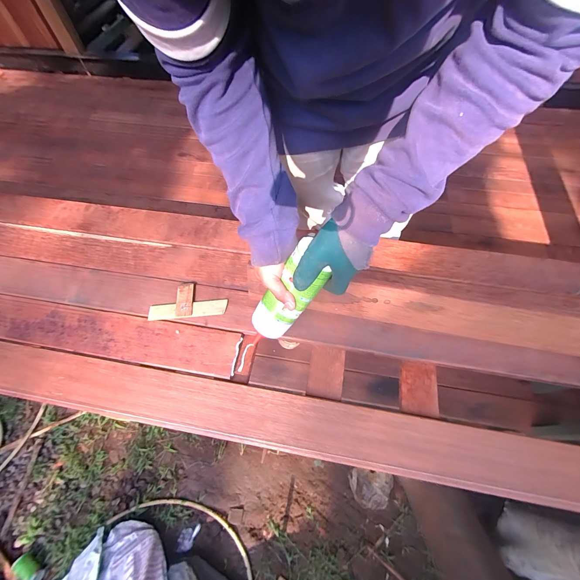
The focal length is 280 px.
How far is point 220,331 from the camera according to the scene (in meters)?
0.540

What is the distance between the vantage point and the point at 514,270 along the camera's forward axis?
592 millimetres

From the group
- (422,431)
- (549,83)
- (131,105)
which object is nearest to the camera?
(549,83)

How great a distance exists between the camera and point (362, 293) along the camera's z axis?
0.496 meters

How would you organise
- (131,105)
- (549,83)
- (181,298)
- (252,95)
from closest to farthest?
(549,83) < (252,95) < (181,298) < (131,105)

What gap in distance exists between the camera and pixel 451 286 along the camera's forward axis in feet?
1.918

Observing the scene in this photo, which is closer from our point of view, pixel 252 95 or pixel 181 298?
pixel 252 95

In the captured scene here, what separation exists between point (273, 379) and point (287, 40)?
2.640 feet

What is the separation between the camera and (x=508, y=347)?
1.650 ft

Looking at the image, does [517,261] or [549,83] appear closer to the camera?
[549,83]

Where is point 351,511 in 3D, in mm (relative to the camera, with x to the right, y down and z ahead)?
(273, 986, 1236)

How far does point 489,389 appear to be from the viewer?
0.892m

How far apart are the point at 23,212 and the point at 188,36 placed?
2.298 feet

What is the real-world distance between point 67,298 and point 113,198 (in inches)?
33.30

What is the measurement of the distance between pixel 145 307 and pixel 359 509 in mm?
1308

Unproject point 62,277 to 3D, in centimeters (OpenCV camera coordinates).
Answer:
(-48.6, -2.7, 59.3)

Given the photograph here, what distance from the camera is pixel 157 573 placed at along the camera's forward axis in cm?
103.0

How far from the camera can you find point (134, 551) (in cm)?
105.9

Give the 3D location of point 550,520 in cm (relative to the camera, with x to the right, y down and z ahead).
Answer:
(74.2, 65.8, 79.2)

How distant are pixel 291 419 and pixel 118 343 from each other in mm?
354

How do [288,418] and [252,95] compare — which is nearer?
[252,95]

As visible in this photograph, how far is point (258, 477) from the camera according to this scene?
1.298 m

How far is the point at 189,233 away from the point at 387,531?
147.0cm
